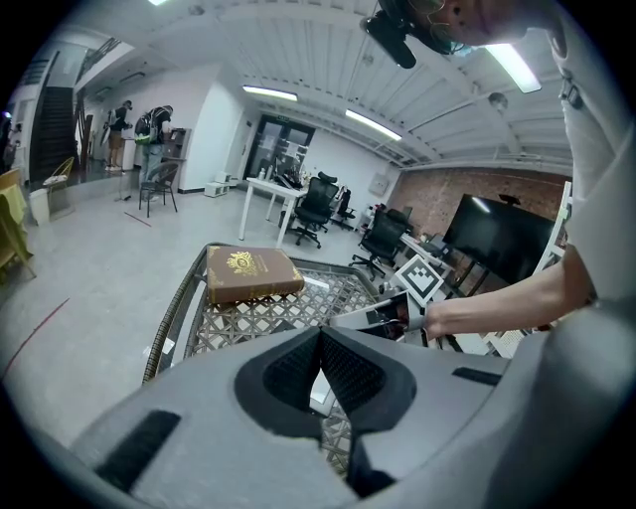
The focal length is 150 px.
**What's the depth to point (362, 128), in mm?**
3027 millimetres

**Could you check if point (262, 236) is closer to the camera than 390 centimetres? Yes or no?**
Yes

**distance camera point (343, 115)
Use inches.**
112.9 inches

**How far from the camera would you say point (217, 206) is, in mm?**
2427 millimetres

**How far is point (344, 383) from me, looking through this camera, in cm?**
7.3 centimetres

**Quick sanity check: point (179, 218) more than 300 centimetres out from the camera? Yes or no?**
No

